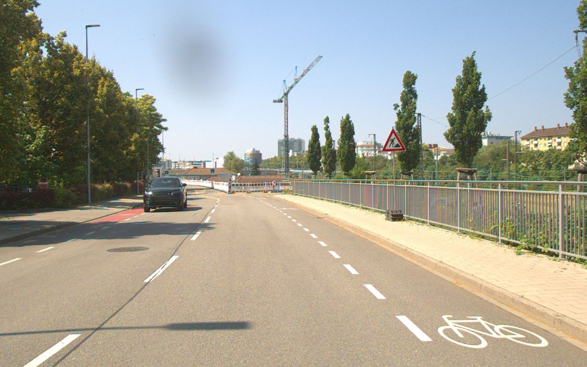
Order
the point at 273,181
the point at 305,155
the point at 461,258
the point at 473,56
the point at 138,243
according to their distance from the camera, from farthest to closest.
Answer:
1. the point at 273,181
2. the point at 305,155
3. the point at 473,56
4. the point at 138,243
5. the point at 461,258

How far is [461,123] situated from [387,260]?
28.5ft

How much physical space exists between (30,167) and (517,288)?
28.4m

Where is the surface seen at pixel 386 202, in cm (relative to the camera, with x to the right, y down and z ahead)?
(366, 72, 2270)

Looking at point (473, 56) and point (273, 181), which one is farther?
point (273, 181)

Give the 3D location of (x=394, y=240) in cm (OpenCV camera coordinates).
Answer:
(238, 129, 1354)

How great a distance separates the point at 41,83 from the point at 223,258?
26647 millimetres

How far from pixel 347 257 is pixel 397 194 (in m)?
9.99

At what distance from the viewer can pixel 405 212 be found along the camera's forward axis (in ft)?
64.2

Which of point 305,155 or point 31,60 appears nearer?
point 31,60

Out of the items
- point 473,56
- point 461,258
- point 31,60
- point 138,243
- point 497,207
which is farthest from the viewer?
point 31,60

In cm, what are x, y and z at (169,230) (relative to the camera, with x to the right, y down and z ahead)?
(-376, 136, 1744)

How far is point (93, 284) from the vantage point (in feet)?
28.3

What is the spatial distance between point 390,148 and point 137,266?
11.0 meters

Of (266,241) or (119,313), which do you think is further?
(266,241)

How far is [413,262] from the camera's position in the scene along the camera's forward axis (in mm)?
10732

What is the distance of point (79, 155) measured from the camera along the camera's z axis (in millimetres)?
34164

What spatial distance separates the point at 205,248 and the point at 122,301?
215 inches

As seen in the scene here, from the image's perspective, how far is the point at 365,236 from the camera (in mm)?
15648

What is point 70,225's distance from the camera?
20.4 meters

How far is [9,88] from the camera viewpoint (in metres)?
19.3

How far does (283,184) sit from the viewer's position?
65.4 meters

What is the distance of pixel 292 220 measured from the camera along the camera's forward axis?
2144cm
